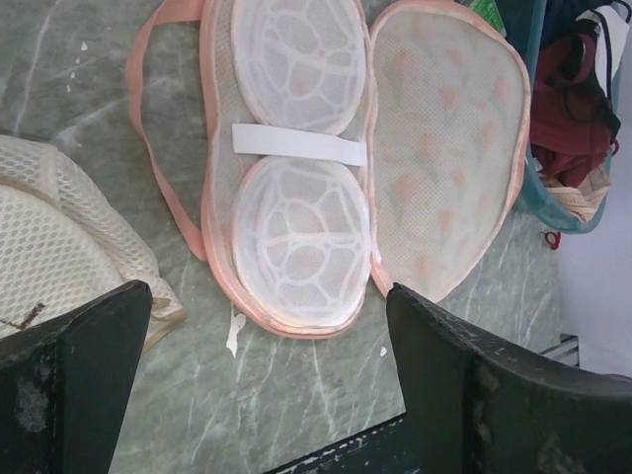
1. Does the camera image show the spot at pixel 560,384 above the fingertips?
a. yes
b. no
b
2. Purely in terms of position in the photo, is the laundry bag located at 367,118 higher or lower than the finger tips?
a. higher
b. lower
a
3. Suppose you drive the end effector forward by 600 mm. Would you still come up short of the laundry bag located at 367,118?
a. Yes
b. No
b
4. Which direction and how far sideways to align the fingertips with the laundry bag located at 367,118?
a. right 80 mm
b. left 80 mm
a
